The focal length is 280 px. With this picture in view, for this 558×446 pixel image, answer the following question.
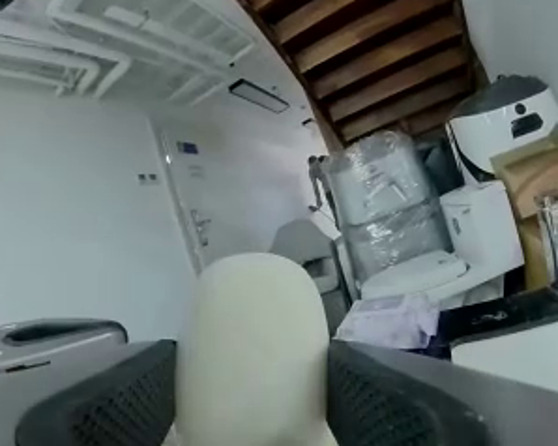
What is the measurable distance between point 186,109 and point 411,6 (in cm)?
229.6

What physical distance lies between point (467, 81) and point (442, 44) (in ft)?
1.374

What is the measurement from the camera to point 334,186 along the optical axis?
65.40 inches

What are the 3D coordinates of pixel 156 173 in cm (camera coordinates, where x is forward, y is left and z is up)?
(228.8, 105.8, 42.7)

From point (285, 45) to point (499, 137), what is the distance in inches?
56.04

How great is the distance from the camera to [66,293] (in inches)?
56.88

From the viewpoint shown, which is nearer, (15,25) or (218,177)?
(15,25)

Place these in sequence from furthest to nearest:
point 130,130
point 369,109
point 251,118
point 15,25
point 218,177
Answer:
point 251,118, point 218,177, point 369,109, point 130,130, point 15,25

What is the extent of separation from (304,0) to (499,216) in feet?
5.466

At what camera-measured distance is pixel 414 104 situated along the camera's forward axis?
2233mm

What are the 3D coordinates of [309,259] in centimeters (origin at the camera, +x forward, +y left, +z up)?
(174.9, -19.1, -22.5)

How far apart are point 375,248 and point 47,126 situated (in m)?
2.281

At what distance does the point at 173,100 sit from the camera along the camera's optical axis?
2655mm

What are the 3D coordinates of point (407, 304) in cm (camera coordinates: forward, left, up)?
(46.1, -21.8, -13.8)

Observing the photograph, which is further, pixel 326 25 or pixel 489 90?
pixel 326 25

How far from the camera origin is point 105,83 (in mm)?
1800

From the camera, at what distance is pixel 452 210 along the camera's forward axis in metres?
1.145

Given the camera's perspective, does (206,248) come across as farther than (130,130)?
Yes

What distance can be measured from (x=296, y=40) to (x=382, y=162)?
3.441 feet

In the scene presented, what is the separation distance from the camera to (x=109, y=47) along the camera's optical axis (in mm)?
1560

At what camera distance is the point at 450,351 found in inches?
15.75

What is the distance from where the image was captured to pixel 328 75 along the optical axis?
2066 mm

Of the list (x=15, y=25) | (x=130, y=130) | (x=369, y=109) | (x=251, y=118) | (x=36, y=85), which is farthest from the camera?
(x=251, y=118)
